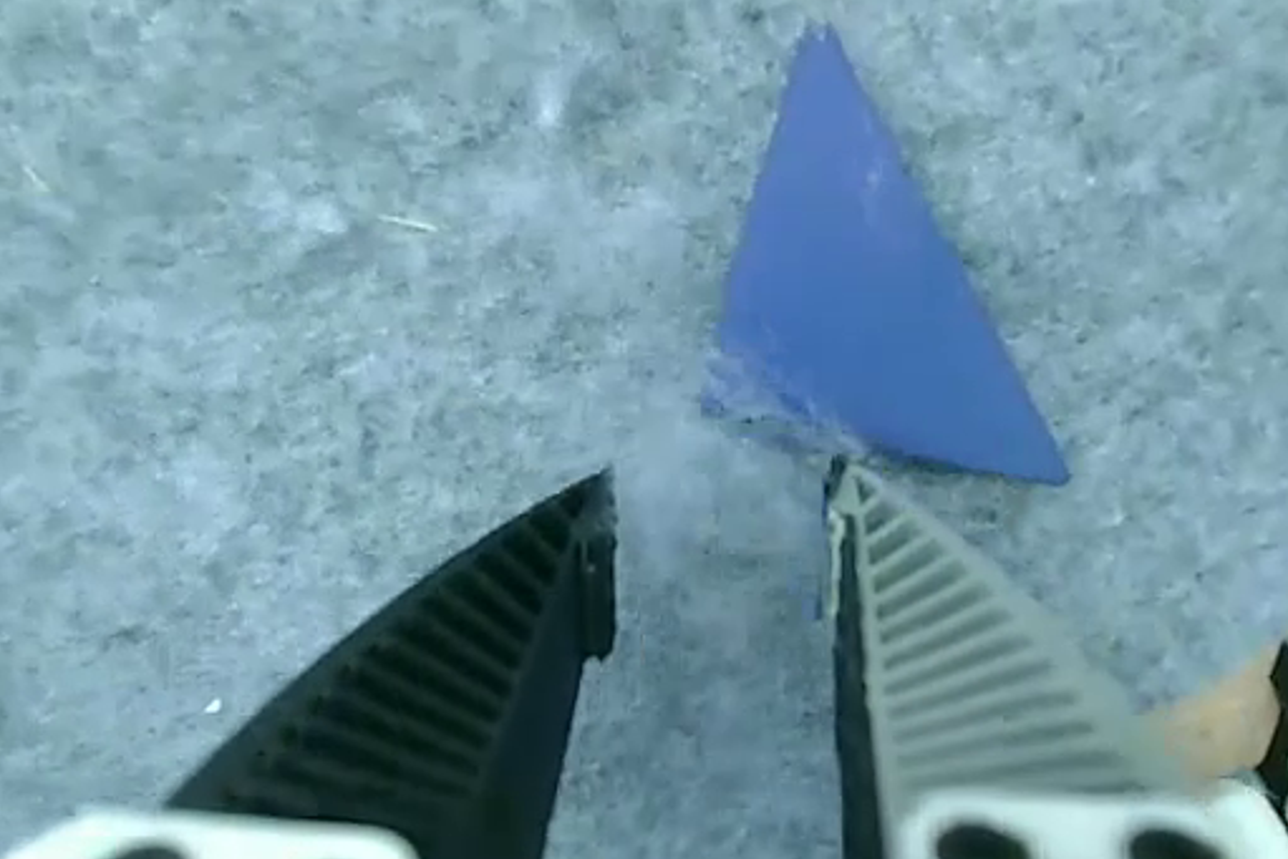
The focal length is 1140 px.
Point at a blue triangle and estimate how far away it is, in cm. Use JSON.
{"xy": [863, 298], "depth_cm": 13.2}
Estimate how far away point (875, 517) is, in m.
0.12
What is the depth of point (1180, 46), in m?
0.12
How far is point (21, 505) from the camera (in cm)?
14.3
